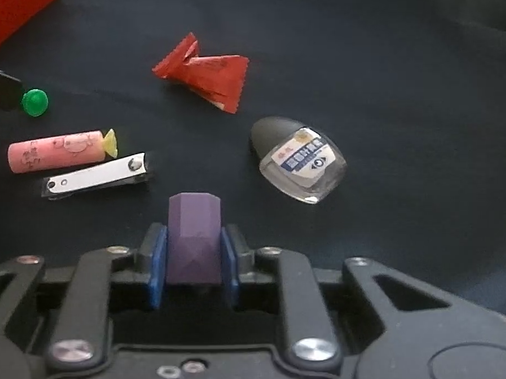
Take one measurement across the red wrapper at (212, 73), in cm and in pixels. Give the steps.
True size ~ 5.1 cm
Edges: (168, 54), (242, 87)
Size in pixels = sqrt((242 - 168)**2 + (87 - 54)**2) = 81 px
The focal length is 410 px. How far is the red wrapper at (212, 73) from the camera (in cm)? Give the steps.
Distance = focal length * true size / size in pixels = 410 * 5.1 / 81 = 25.8 cm
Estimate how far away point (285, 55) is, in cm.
26.9
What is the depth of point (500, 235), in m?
0.168
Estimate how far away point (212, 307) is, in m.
0.163
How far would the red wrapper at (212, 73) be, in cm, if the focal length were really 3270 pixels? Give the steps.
Distance = focal length * true size / size in pixels = 3270 * 5.1 / 81 = 205.9 cm
